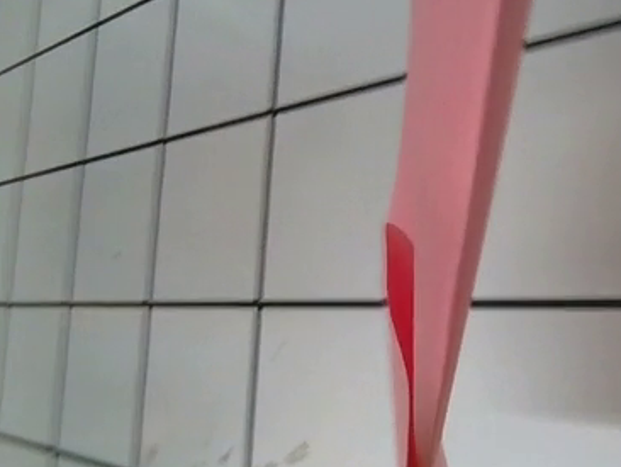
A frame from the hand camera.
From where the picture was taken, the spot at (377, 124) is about 307 mm away.
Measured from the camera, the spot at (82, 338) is 466 mm away.
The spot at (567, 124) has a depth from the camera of 240 mm.
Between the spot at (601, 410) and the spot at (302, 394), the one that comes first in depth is the spot at (601, 410).
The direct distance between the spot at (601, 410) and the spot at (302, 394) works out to 144 mm.
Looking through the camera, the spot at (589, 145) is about 232 mm away.
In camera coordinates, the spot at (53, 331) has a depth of 496 mm.
